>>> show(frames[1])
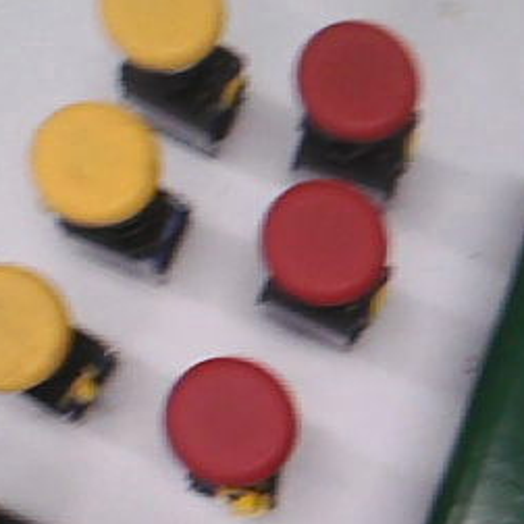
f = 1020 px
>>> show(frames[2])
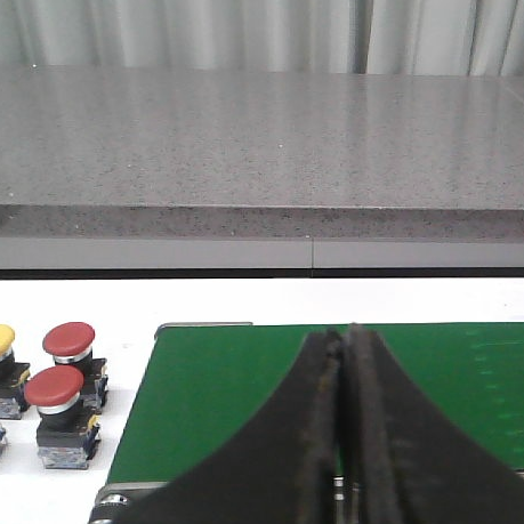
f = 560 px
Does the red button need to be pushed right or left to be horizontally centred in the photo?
Right.
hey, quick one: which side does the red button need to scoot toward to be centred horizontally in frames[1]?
Left.
